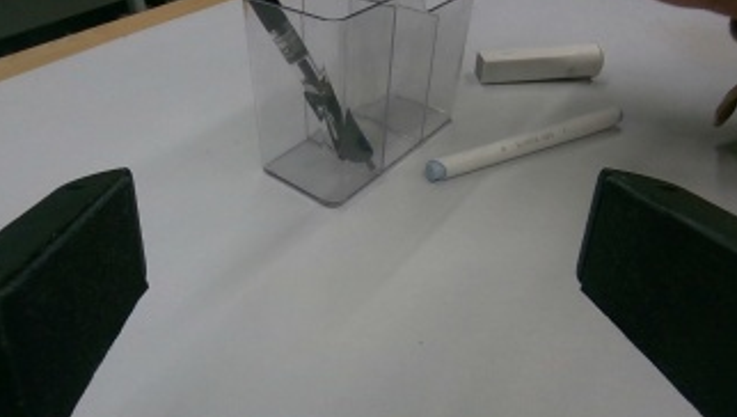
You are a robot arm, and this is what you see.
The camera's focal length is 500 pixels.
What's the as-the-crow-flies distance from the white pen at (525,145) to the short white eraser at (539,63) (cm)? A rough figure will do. 10
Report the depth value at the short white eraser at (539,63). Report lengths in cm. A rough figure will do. 38
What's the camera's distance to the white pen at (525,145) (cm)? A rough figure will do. 31
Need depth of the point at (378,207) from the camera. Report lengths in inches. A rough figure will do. 11
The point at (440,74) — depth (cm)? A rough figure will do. 30
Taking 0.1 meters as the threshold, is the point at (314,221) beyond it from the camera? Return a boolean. True
